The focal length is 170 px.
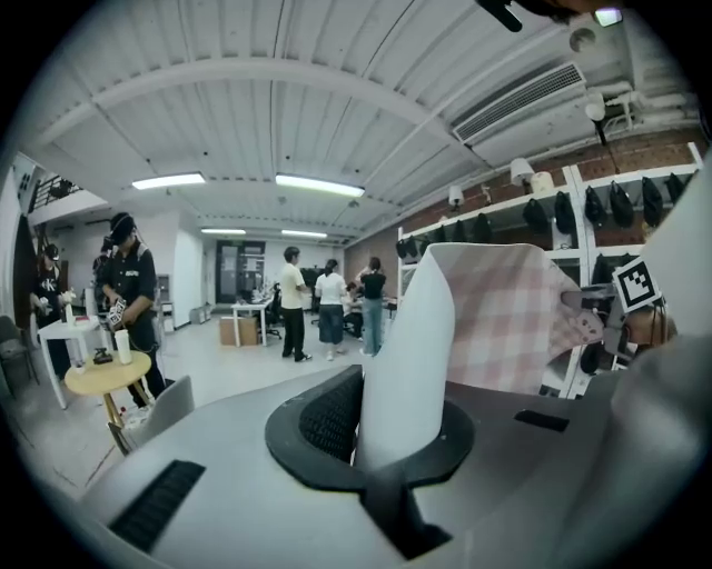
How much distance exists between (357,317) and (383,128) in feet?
10.253

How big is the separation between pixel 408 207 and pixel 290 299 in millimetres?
2553

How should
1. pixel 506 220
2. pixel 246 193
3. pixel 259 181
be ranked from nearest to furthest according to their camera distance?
pixel 506 220 → pixel 259 181 → pixel 246 193

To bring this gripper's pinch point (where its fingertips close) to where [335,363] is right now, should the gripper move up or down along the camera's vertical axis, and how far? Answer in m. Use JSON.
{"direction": "down", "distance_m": 1.110}

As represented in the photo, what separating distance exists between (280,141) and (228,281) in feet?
15.633

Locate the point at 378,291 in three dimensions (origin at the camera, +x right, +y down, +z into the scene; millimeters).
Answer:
(271, 124, 2556)

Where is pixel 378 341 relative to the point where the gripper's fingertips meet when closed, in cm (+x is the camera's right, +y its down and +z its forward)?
(27.8, 88.7, 251.9)

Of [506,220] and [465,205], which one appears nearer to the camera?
[506,220]

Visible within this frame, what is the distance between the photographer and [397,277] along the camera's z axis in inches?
133.55

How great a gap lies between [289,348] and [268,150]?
2783 millimetres

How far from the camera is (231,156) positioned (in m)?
1.573

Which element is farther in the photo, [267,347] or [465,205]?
[267,347]

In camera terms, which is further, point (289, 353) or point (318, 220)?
point (318, 220)

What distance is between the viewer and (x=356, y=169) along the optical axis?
2.191 m

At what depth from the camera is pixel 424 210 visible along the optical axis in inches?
106.37

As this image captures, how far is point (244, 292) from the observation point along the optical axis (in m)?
2.764

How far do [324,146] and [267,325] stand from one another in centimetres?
322.2

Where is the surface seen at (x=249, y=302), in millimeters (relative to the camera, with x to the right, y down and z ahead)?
(-2080, 360, 2810)

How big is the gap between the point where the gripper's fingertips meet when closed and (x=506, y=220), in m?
1.886

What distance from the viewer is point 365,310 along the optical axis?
8.626 ft

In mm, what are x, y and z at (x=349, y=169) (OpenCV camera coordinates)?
(-164, -1678, 2192)

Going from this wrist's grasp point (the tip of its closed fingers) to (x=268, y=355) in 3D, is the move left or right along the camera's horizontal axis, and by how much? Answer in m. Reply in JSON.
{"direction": "left", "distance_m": 1.459}

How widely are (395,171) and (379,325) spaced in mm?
2384

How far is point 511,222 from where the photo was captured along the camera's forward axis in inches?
49.74

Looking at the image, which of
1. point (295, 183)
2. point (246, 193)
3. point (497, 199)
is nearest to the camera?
point (497, 199)

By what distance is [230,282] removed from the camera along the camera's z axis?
4605 mm

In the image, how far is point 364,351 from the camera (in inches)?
105.96
